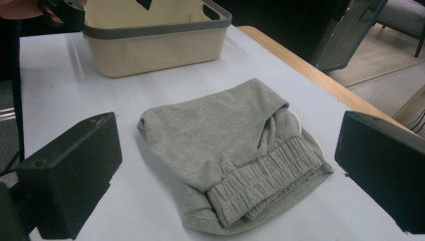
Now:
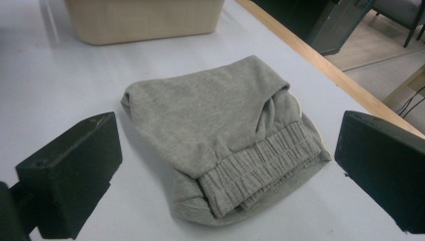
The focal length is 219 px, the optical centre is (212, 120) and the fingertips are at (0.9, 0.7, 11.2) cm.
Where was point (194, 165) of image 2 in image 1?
[202, 179]
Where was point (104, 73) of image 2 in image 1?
[122, 102]
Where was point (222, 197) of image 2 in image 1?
[228, 208]
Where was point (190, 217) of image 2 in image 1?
[200, 227]
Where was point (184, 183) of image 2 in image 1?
[194, 196]
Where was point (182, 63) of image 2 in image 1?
[191, 89]
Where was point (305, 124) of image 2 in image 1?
[305, 139]
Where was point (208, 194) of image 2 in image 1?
[215, 205]
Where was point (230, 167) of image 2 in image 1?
[234, 180]
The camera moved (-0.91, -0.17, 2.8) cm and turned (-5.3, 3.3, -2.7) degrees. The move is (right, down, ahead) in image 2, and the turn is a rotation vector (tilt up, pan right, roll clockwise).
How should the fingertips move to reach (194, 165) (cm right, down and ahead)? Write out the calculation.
Same point in image 1: (202, 179)
Lens distortion: small
Corrected for the turn = (202, 179) rotated by (5.3, -3.3, 2.7) degrees = (187, 157)
Shift in y = 157 − 165 = -8 px, too small to triangulate
Depth ≈ 20.1 cm
Right of the camera = (x − centre x) × depth / focal length = (194 − 212) × 20.1 / 219 = -1.7 cm
Down from the camera = (y − centre y) × depth / focal length = (165 − 120) × 20.1 / 219 = 4.1 cm
Offset = (right, down, depth) − fingertips = (-1.7, 4.1, 20.1) − (0.9, 0.7, 11.2) = (-2.6, 3.4, 8.9) cm
If I closed now, would that point be between the fingertips? no
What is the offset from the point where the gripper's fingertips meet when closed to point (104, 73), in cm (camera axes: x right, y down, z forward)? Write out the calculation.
Same point in image 1: (122, 102)
Lens distortion: small
Corrected for the turn = (122, 102) rotated by (5.3, -3.3, 2.7) degrees = (107, 76)
Shift in x = 107 − 104 = 3 px, too small to triangulate
Depth ≈ 30.2 cm
Right of the camera = (x − centre x) × depth / focal length = (104 − 212) × 30.2 / 219 = -14.9 cm
Down from the camera = (y − centre y) × depth / focal length = (73 − 120) × 30.2 / 219 = -6.5 cm
Offset = (right, down, depth) − fingertips = (-14.9, -6.5, 30.2) − (0.9, 0.7, 11.2) = (-15.8, -7.2, 19.0) cm
If I closed now, would that point be between the fingertips? no
